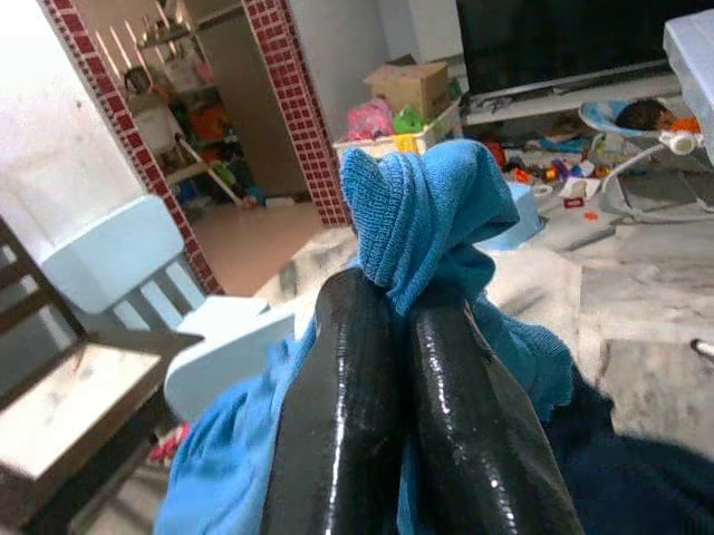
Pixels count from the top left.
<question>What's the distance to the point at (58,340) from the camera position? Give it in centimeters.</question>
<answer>110.9cm.</answer>
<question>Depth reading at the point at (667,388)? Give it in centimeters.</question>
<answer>102.5cm.</answer>
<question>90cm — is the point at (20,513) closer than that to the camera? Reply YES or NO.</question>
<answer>YES.</answer>
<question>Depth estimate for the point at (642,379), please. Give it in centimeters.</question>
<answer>106.2cm.</answer>
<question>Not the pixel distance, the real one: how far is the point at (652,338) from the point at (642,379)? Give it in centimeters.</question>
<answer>14.7cm.</answer>
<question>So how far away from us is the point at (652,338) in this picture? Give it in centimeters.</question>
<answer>115.2cm.</answer>
